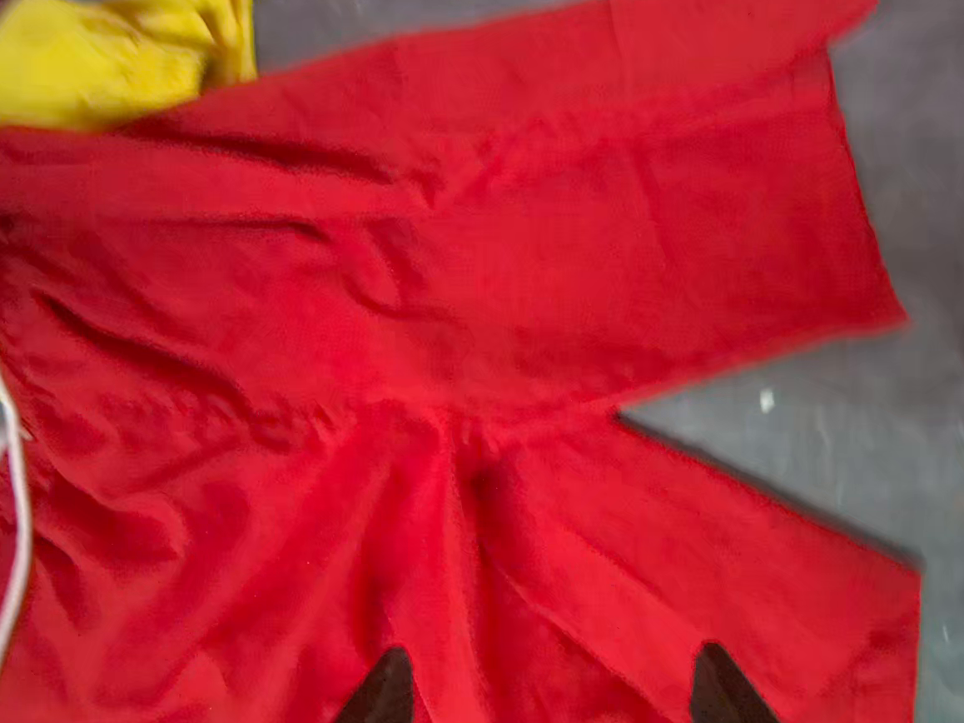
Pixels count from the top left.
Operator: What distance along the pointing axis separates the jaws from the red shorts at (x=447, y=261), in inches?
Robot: 10.3 inches
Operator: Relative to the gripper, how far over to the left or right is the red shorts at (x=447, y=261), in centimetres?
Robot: 5.3 centimetres to the left
